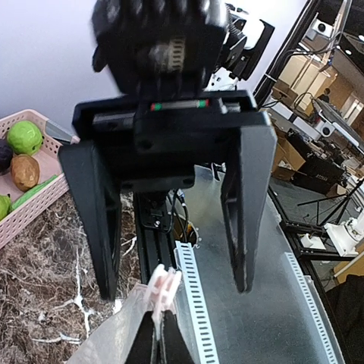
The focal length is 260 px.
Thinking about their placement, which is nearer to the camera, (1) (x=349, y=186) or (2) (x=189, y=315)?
(2) (x=189, y=315)

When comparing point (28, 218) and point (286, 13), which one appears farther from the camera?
point (286, 13)

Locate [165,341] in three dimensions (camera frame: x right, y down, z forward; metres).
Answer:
(-0.004, 0.048, 0.069)

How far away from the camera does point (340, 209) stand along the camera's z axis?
3.12 meters

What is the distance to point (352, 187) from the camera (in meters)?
3.90

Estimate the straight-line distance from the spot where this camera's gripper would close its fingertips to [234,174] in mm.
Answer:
83

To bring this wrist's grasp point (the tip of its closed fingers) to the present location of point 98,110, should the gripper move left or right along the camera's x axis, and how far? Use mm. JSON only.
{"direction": "left", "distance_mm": 37}

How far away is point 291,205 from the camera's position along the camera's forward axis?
2897 millimetres

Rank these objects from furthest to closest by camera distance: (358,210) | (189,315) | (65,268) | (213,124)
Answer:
(358,210), (189,315), (65,268), (213,124)

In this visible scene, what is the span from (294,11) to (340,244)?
2.623 ft

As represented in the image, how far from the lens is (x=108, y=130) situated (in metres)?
0.14

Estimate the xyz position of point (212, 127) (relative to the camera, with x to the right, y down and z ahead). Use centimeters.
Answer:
(1.5, -2.7, 12.4)

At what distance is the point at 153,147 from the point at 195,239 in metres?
0.48

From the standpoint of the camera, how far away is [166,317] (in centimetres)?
8.3

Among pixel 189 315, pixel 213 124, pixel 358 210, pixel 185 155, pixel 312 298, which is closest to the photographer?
pixel 213 124

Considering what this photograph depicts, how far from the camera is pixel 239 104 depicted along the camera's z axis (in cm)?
13.8

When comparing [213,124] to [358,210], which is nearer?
[213,124]

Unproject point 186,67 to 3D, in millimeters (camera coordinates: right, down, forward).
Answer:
(2, -45, 95)

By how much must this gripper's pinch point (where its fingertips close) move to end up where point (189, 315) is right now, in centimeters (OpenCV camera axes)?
(2.6, 18.6, 33.5)

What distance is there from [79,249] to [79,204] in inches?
13.96

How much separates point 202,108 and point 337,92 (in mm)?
5578

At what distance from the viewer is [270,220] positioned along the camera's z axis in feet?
2.65

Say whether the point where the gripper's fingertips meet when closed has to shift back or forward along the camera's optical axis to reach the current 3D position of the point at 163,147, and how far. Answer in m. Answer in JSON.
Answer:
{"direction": "forward", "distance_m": 0.042}

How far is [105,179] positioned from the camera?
5.36 inches

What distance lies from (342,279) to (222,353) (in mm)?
2326

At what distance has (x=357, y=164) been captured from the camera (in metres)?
4.47

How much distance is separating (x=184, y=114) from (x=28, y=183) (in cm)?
41.1
